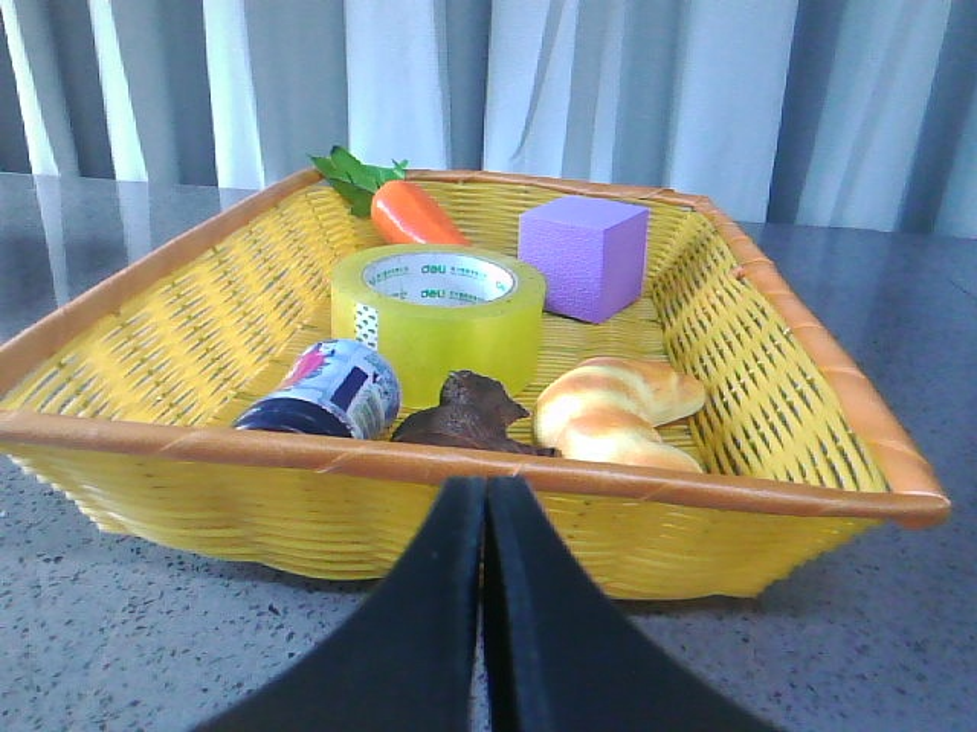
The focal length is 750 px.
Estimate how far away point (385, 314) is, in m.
0.339
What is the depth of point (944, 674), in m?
0.243
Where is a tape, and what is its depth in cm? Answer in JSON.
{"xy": [438, 316], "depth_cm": 33.8}
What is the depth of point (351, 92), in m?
0.717
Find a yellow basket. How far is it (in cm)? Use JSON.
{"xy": [794, 343], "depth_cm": 30.7}
